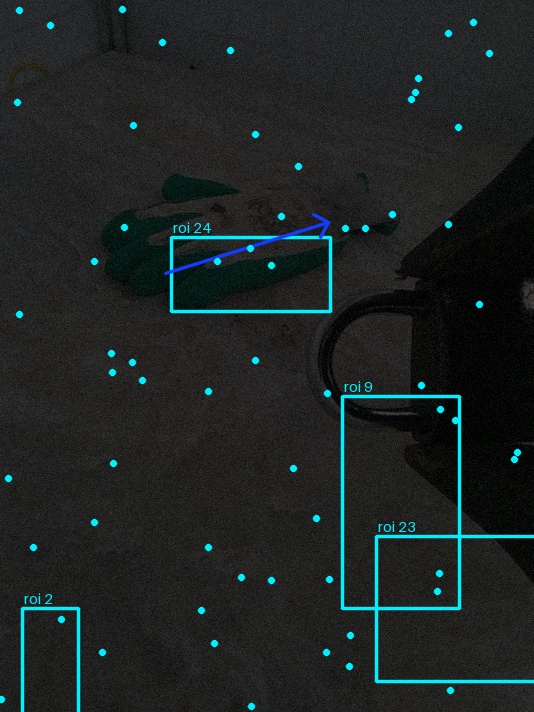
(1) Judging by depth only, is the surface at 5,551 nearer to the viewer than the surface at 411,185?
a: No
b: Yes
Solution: b: Yes
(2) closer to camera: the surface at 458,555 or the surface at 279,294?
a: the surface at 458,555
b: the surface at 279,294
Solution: a: the surface at 458,555
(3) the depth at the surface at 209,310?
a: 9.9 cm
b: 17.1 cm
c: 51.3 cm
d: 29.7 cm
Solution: d: 29.7 cm
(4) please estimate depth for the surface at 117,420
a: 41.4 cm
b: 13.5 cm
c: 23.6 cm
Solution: c: 23.6 cm
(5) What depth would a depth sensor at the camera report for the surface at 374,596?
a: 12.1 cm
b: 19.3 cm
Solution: b: 19.3 cm
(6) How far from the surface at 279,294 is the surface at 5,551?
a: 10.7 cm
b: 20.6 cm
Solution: b: 20.6 cm
